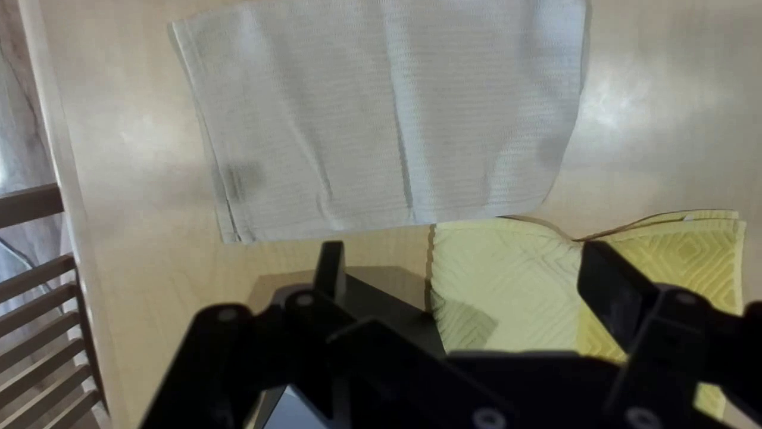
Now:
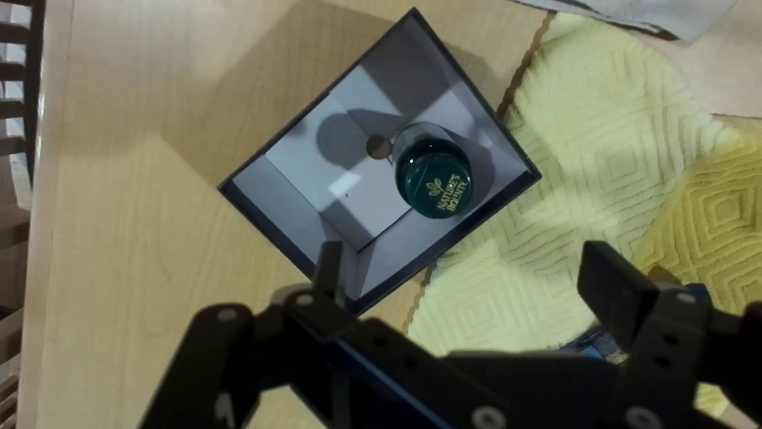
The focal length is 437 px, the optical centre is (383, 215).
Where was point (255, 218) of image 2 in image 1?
out of view
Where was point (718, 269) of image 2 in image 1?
hidden
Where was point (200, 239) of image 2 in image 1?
out of view
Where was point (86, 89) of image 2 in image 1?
[136, 388]
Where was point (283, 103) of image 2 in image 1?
hidden
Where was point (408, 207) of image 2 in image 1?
hidden
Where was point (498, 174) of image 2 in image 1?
hidden
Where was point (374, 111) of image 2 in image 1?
hidden
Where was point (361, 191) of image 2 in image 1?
hidden
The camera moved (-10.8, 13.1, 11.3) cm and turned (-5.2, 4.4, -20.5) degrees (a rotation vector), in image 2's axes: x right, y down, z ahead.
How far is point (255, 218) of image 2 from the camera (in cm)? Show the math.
Match in image 1: out of view, so can't triangulate
Depth ~ 26.6 cm
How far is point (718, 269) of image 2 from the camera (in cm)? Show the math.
Match in image 1: hidden, so can't triangulate
Depth ~ 39.3 cm
